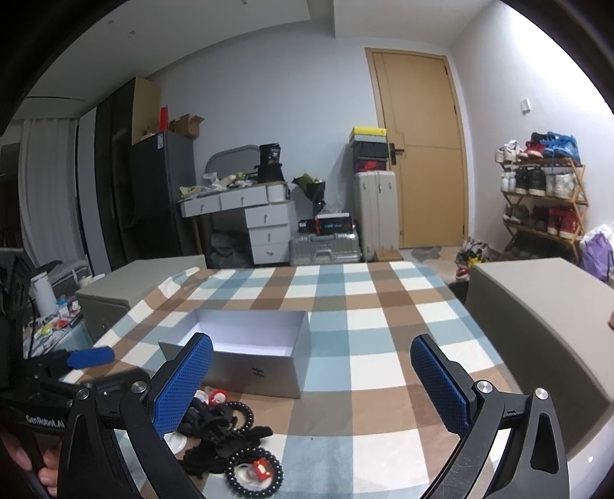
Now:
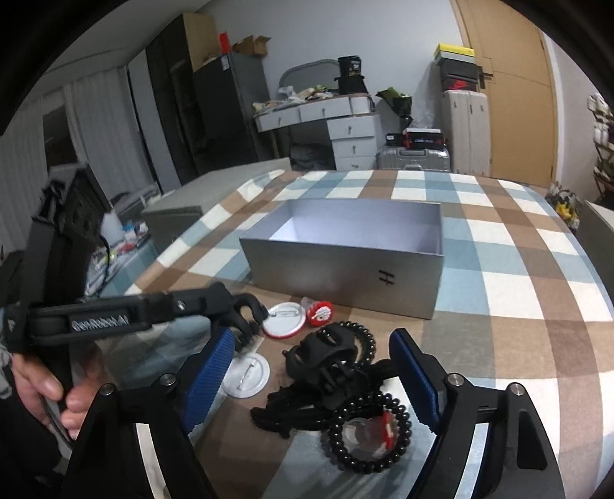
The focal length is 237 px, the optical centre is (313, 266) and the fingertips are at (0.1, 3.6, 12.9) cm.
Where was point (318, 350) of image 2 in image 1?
[207, 419]
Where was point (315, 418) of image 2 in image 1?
[218, 465]
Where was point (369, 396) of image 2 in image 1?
[247, 449]
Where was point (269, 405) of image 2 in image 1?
[185, 456]
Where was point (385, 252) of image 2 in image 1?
[253, 356]
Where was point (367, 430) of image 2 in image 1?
[251, 471]
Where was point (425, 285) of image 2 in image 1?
[288, 375]
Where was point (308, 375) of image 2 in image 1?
[203, 435]
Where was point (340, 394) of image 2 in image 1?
[227, 447]
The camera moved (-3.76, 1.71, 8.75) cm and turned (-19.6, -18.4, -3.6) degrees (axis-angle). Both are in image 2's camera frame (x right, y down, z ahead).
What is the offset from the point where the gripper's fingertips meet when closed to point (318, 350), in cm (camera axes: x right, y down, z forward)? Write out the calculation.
In image 1: (207, 419)
Lens distortion: too large to triangulate
Depth ≈ 13.2 cm
Right of the camera ≈ 0.3 cm
Down from the camera ≈ 4.9 cm
Offset = (right, down, depth) - fingertips = (0.3, 4.9, 13.2) - (0.1, 3.6, 12.9) = (0.2, 1.3, 0.3) cm
Would the fingertips close on that exact spot? maybe
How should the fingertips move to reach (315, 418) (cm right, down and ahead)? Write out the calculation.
In image 1: (218, 465)
Lens distortion: too large to triangulate
Depth ≈ 12.6 cm
Right of the camera ≈ 0.2 cm
Down from the camera ≈ 9.5 cm
Offset = (right, down, depth) - fingertips = (0.2, 9.5, 12.6) - (0.1, 3.6, 12.9) = (0.1, 5.9, -0.3) cm
Would the fingertips close on that exact spot? no
